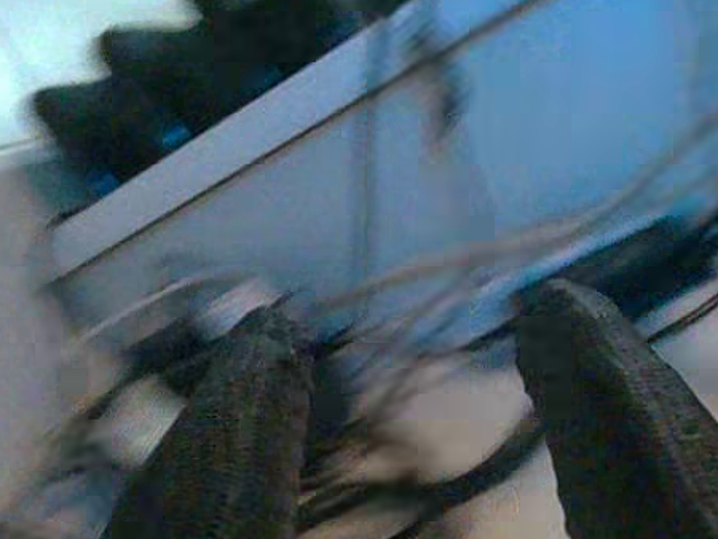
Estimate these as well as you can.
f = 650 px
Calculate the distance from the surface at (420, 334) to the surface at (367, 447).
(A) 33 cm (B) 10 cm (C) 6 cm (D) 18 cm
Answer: B
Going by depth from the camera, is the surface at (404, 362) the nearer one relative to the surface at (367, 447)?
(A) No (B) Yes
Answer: A
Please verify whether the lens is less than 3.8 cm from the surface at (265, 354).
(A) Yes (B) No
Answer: B
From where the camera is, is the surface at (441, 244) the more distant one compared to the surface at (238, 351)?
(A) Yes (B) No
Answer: A
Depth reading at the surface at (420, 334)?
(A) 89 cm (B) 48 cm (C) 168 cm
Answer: B
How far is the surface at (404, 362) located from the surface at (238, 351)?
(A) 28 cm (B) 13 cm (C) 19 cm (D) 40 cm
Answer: D
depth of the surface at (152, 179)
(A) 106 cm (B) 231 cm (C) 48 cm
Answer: C
